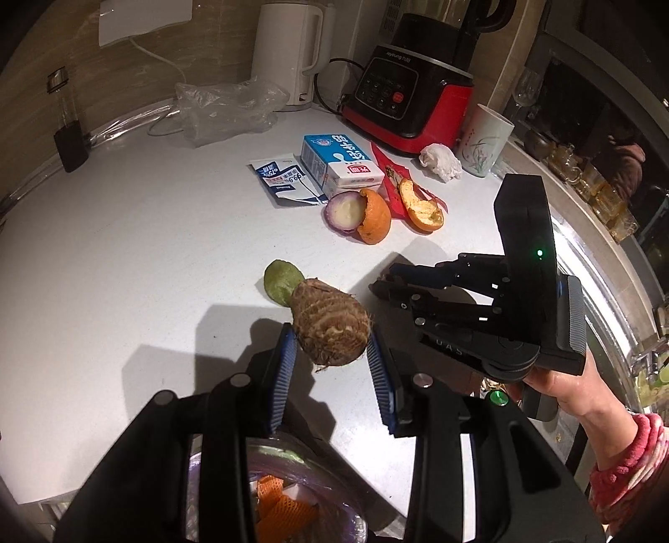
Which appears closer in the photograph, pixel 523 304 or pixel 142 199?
pixel 523 304

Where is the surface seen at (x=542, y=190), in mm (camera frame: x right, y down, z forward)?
(107, -41, 92)

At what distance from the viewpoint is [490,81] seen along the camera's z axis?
1.177 feet

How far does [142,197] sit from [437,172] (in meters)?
0.44

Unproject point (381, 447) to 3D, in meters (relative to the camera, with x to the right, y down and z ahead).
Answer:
(0.038, 0.130, 0.155)

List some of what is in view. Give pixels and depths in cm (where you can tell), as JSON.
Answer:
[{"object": "white kettle", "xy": [289, 50]}, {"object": "red blender", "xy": [410, 96], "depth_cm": 33.6}, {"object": "bottle", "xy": [69, 125]}, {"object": "brown hairy taro root", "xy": [330, 328], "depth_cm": 11.0}, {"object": "clear plastic bag", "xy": [225, 109]}, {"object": "white counter", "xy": [125, 250], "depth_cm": 21.1}]

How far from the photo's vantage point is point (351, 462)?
5.78 inches

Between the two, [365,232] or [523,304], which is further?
[365,232]

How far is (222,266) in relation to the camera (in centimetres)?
22.4

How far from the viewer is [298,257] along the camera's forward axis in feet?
0.80

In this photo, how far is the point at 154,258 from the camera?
0.21 m

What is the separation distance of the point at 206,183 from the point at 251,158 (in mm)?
80

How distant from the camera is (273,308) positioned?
0.684 feet

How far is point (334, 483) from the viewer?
0.435ft

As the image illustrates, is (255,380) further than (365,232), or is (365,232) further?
(365,232)

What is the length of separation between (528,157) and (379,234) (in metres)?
0.46

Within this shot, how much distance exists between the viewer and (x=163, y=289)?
19.8 centimetres

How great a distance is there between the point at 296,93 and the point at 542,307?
54.2cm
